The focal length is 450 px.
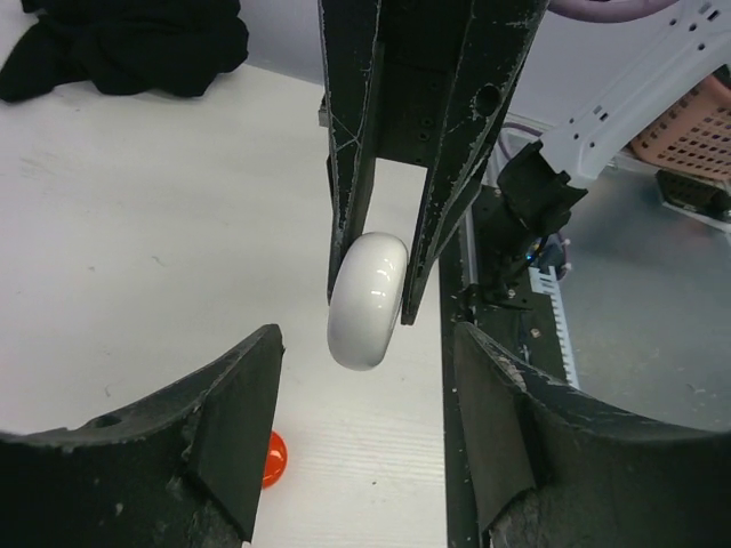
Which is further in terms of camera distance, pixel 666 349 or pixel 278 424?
pixel 666 349

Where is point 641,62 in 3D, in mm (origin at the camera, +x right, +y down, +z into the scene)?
(248, -195, 407)

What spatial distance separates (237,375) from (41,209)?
46.3cm

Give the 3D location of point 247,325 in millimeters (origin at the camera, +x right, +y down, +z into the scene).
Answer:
(-123, 52, 437)

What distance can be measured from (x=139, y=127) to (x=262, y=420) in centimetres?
53.2

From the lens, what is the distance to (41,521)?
4.4 cm

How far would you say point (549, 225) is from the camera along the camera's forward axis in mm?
493

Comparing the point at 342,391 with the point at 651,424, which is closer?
the point at 651,424

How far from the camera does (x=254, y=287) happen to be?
1.517 feet

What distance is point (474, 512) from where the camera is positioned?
0.406 m

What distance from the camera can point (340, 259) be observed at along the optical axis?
0.160 metres

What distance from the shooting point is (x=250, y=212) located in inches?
20.15

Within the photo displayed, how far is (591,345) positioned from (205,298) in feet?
1.493

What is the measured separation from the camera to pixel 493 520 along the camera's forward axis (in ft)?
0.315

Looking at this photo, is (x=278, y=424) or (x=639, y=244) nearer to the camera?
(x=278, y=424)

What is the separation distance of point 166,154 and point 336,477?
405mm

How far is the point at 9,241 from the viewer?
1.356 feet
